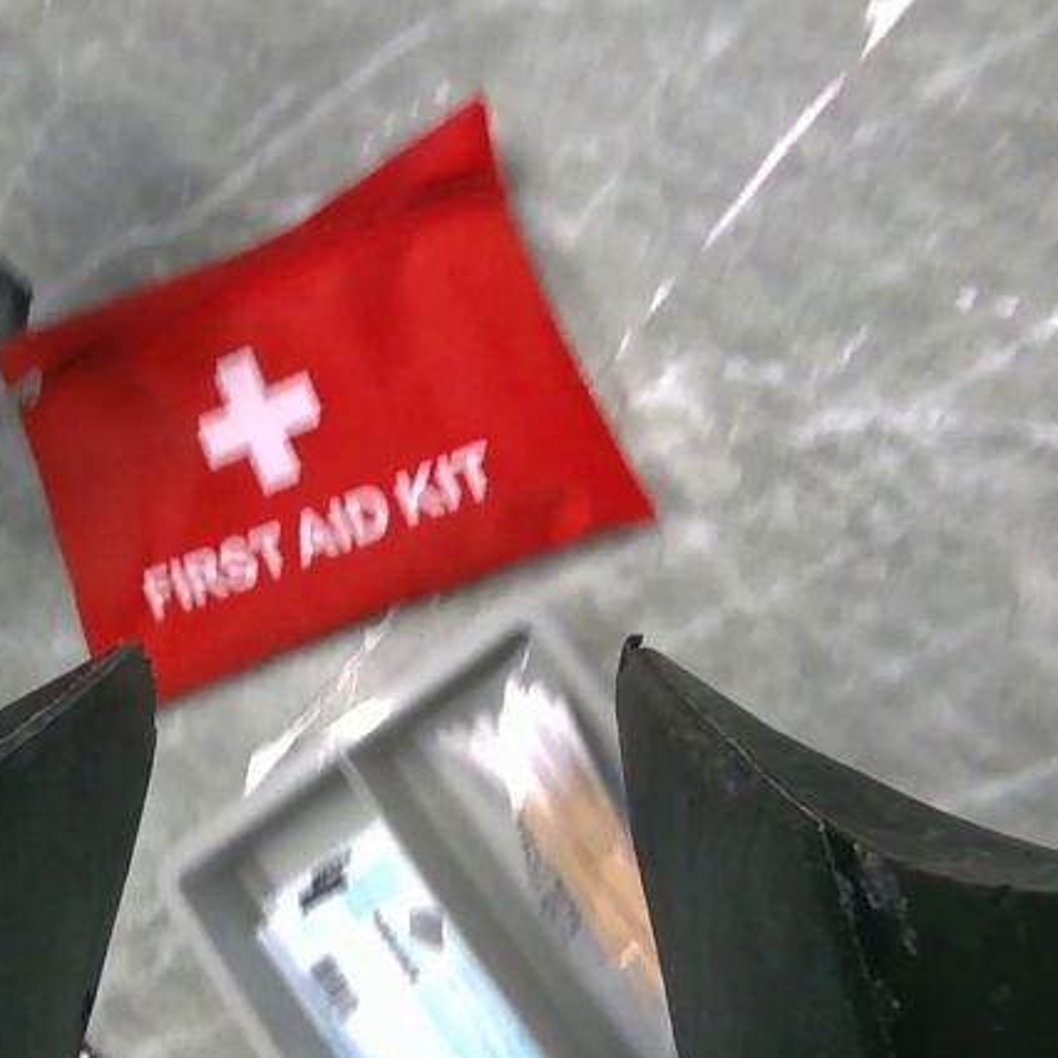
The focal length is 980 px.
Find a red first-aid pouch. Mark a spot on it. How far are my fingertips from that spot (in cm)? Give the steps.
Where the fingertips would meet: pixel (383, 671), depth ≈ 14.9 cm
Red first-aid pouch: pixel (336, 423), depth ≈ 27.4 cm
Ahead = object depth − fingertip depth = 27.4 − 14.9 = 12.5 cm
Right of the fingertips ≈ -1.8 cm
Down from the fingertips ≈ -5.4 cm
Distance = √(ahead² + right² + down²) = √(12.5² + (-1.8)² + (-5.4)²) = 13.7 cm
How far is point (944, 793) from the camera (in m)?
0.270
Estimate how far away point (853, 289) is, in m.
0.285
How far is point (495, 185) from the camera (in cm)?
28.6
